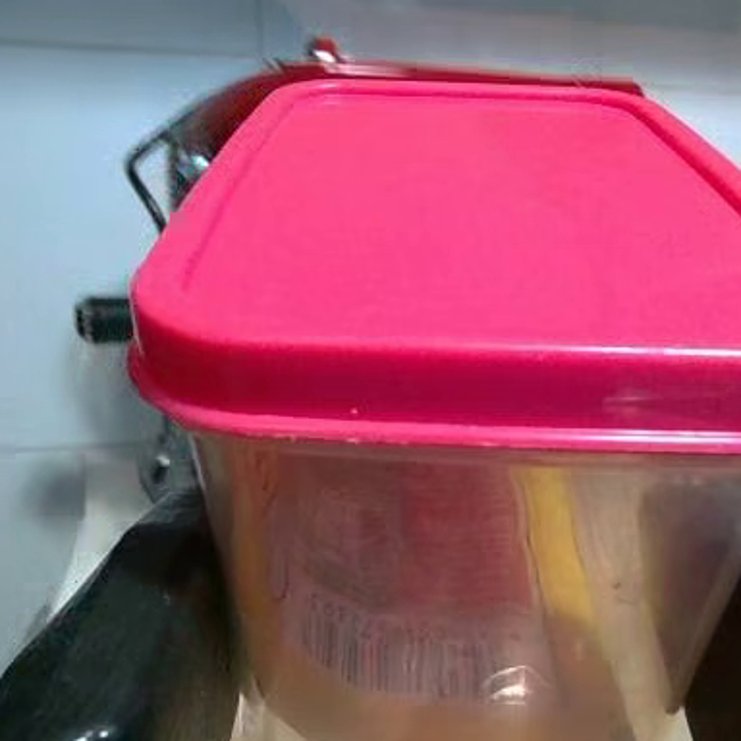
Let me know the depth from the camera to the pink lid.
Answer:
6.9 centimeters.
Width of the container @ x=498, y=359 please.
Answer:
6.5 centimeters.
